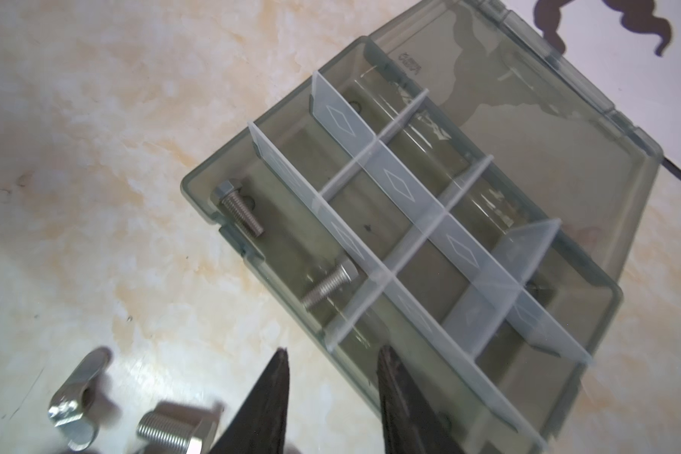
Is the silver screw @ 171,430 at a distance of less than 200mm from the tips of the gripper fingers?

yes

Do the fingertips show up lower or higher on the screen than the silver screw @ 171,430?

higher

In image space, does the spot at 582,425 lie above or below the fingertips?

below

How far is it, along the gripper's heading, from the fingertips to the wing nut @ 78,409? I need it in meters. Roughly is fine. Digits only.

0.04

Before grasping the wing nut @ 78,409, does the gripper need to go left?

yes

